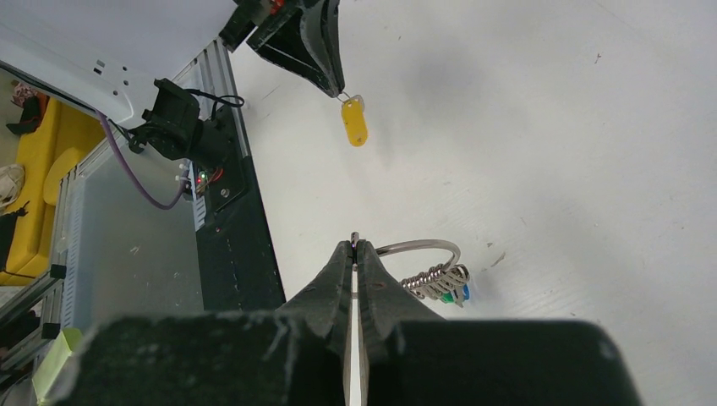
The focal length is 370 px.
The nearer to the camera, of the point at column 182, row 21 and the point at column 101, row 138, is the point at column 182, row 21.
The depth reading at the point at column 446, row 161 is 0.39 meters.
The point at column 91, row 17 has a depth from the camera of 0.64 meters.
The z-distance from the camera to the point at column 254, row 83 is 0.62 meters.
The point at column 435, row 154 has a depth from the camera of 0.40 meters.
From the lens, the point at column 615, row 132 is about 0.31 meters away.
